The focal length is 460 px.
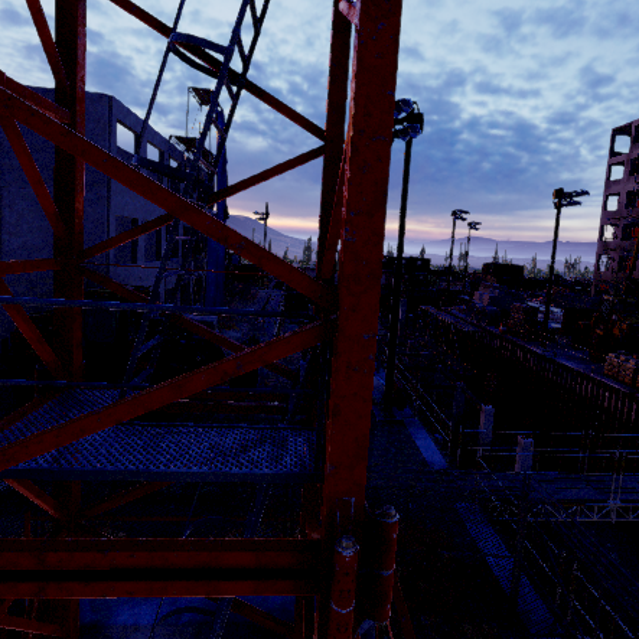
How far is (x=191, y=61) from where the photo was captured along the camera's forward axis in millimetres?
3809

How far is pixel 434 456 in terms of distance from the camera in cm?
1461

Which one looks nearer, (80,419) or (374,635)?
(80,419)

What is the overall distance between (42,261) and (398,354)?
41.9 metres

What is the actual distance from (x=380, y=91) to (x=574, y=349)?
117 feet

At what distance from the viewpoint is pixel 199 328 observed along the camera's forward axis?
14.4ft

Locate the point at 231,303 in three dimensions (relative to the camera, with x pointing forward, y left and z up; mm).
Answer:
(46359, 8598, 1736)

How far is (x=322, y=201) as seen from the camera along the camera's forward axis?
4203mm

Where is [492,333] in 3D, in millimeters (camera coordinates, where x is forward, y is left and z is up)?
(38797, -14870, -1126)

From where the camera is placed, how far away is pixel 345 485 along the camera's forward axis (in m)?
2.16

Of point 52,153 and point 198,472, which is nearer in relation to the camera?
point 198,472

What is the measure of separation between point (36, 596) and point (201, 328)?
247 cm

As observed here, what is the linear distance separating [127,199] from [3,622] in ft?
66.1

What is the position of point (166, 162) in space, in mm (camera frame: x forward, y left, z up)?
(26740, 8782, 9191)

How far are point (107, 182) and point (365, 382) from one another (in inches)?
794

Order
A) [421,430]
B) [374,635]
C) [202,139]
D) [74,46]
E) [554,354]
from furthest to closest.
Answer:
[554,354], [421,430], [374,635], [74,46], [202,139]

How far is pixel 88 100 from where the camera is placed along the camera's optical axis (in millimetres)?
18475

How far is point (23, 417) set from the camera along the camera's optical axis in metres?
3.70

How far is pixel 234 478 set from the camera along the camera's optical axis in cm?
298

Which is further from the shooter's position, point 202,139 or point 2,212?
point 2,212

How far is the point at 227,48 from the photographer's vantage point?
3261 mm

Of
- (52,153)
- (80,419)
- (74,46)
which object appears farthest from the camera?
(52,153)

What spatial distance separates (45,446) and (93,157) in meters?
1.26
